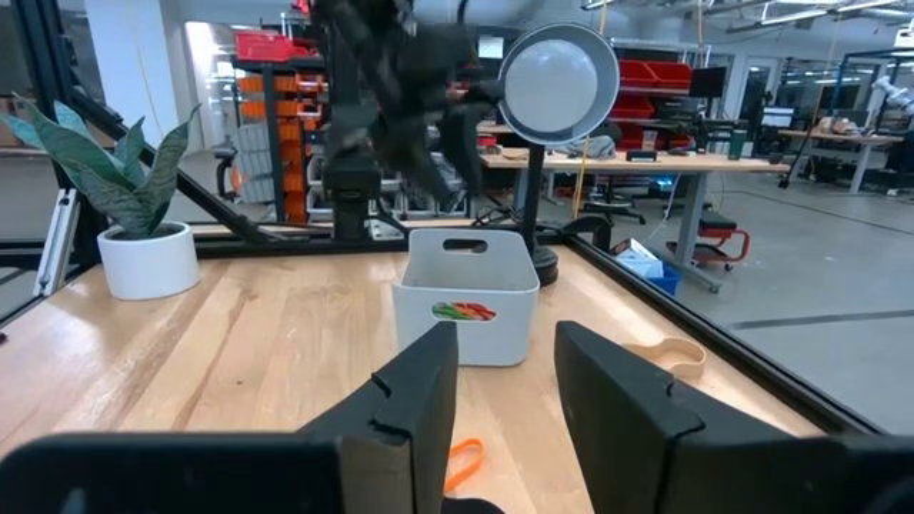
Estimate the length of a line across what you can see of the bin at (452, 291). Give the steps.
True size ≈ 12.6 cm
Opposite edges: (393, 294), (535, 299)
Size in the image = √((535 - 393)² + (299 - 294)²) = 142 px
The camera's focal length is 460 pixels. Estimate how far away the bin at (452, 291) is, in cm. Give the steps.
Depth = focal length · true size / size in the image = 460 · 12.6 / 142 = 40.8 cm
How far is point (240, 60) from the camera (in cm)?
242.2
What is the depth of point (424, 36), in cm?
36.8
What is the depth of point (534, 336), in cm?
49.9
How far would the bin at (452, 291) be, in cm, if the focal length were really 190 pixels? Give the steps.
Depth = focal length · true size / size in the image = 190 · 12.6 / 142 = 16.9 cm
